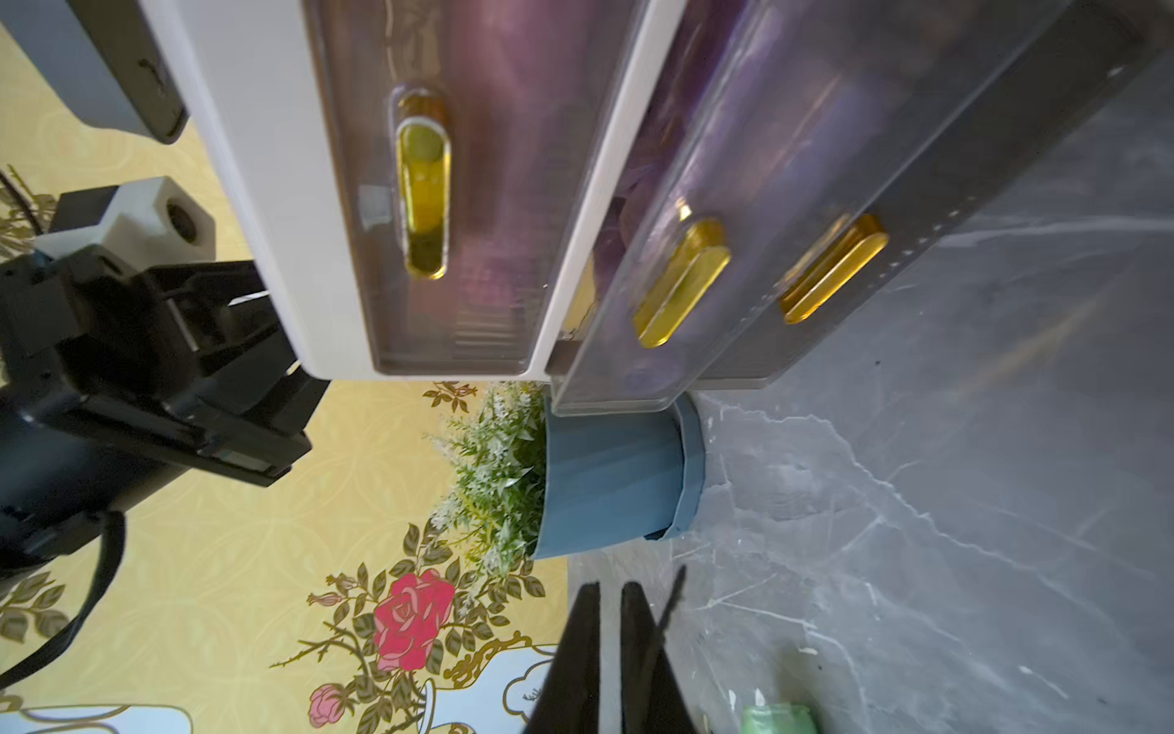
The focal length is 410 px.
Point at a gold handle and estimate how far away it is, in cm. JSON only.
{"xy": [699, 261], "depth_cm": 11.1}
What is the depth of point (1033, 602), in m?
0.141
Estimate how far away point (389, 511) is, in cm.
68.2
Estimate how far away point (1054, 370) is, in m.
0.142
